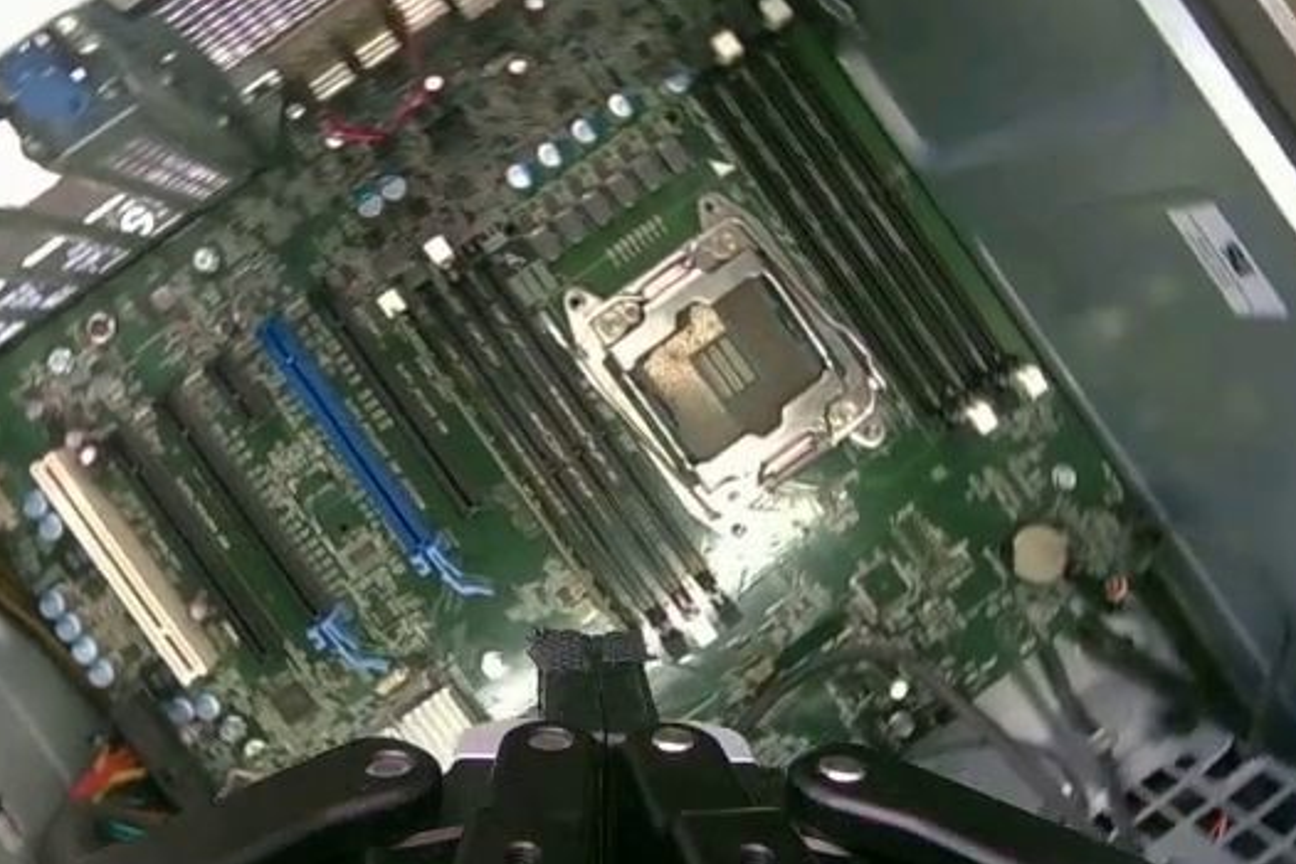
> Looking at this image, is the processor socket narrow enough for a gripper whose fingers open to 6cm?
Nope.
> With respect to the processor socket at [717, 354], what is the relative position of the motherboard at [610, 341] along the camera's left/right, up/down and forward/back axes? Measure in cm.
3.6cm left, 0.4cm up and 0.5cm back.
